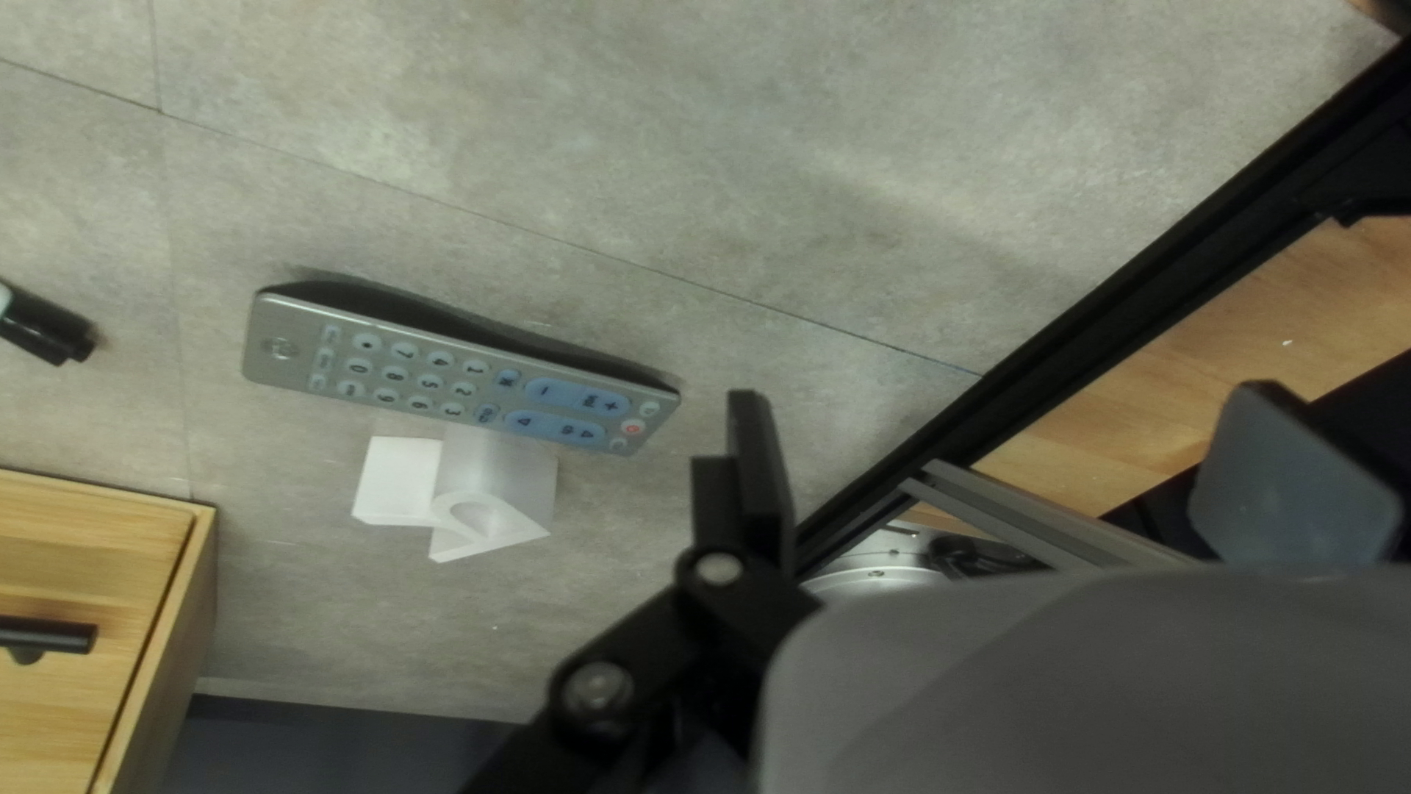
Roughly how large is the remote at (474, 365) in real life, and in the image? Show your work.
Real span: about 14.9 cm
Endpoints: (249, 321), (675, 406)
Span in the image = sqrt((675 - 249)^2 + (406 - 321)^2) = 434 px
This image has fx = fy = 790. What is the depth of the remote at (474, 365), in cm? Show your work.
Depth = focal length * real span / span in the image = 790 * 14.9 / 434 = 27.1 cm
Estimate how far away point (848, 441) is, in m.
0.371
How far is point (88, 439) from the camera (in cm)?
35.6
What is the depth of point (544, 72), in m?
0.216
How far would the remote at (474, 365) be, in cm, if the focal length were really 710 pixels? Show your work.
Depth = focal length * real span / span in the image = 710 * 14.9 / 434 = 24.4 cm
